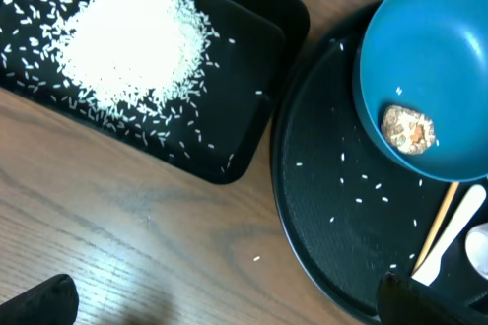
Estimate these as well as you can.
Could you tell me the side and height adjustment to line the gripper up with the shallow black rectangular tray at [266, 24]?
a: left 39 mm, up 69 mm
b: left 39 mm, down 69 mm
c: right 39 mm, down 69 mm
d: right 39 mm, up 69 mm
d: right 39 mm, up 69 mm
